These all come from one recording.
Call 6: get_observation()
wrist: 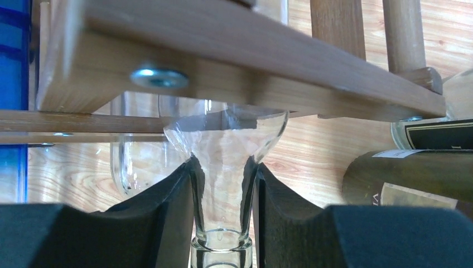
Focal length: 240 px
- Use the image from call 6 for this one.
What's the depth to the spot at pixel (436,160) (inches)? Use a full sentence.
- Relative to the camera, the spot at pixel (436,160) sits at a depth of 5.5 inches.
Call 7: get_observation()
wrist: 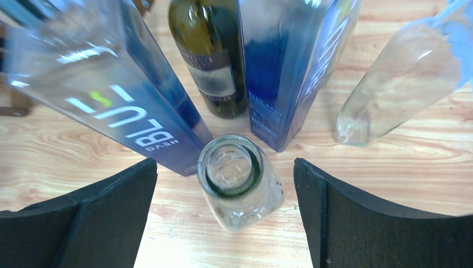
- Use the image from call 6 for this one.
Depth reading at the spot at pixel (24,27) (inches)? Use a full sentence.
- The spot at pixel (24,27) has a depth from the camera of 8.7 inches.
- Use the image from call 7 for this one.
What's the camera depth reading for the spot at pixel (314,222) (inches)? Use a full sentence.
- Measured from the camera, the spot at pixel (314,222) is 4.3 inches away.
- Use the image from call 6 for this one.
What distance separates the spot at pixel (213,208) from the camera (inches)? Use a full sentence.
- The z-distance from the camera to the spot at pixel (213,208) is 4.3 inches.
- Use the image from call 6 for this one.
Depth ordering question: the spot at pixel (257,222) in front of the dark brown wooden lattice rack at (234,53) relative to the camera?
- no
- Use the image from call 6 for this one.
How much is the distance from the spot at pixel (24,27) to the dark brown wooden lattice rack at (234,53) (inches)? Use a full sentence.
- The spot at pixel (24,27) and the dark brown wooden lattice rack at (234,53) are 10.8 inches apart.
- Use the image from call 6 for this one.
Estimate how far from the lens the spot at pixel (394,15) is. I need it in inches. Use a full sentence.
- Looking through the camera, the spot at pixel (394,15) is about 3.9 inches away.
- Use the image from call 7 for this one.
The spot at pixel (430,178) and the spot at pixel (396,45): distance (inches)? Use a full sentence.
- Measured in 3D, the distance from the spot at pixel (430,178) to the spot at pixel (396,45) is 9.2 inches.
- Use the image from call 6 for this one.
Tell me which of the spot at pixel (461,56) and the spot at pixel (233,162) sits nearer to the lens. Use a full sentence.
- For the spot at pixel (461,56) versus the spot at pixel (233,162), closer to the camera is the spot at pixel (233,162).
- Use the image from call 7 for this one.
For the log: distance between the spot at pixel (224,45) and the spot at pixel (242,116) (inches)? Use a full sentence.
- The distance from the spot at pixel (224,45) to the spot at pixel (242,116) is 6.8 inches.
